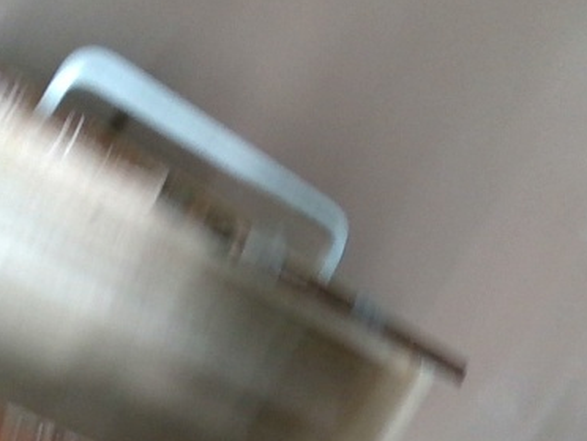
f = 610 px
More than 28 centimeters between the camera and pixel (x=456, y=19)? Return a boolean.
True
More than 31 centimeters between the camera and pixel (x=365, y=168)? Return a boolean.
True
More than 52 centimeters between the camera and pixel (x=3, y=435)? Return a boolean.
False
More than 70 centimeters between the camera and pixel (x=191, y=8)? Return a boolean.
False
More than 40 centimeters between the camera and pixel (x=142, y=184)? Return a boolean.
False
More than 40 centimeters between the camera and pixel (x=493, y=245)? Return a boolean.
True
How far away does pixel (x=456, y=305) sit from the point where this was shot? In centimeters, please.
53.6 centimeters
